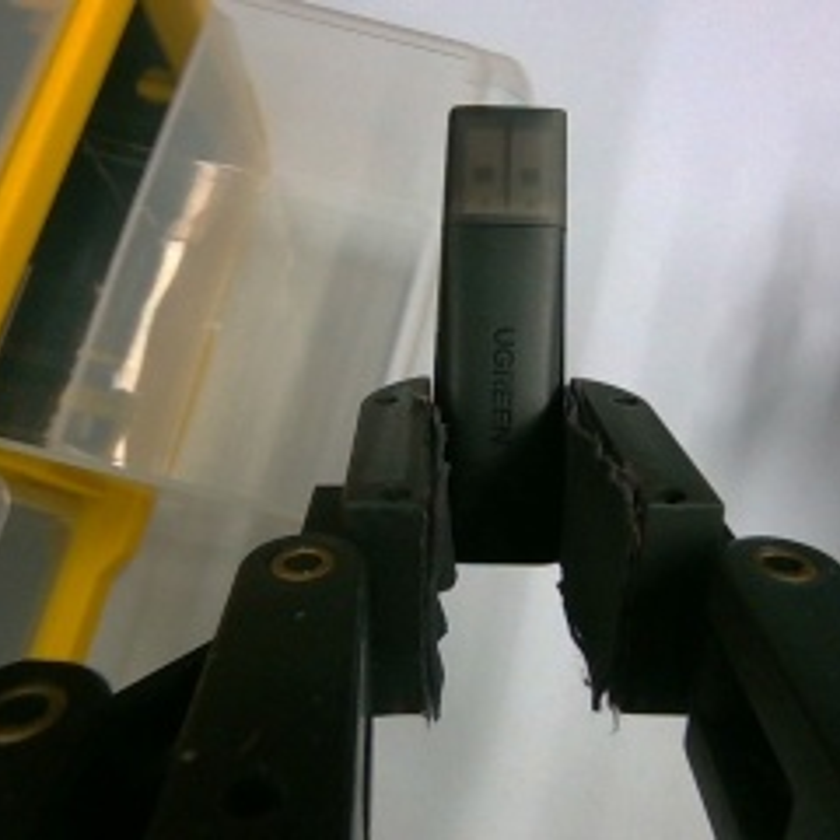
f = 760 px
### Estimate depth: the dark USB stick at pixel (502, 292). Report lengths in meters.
The dark USB stick at pixel (502, 292) sits about 0.091 meters away.

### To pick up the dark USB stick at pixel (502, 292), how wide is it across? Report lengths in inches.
My estimate is 0.6 inches.

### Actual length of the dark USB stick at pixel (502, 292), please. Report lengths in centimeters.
It's 5.4 centimeters long.

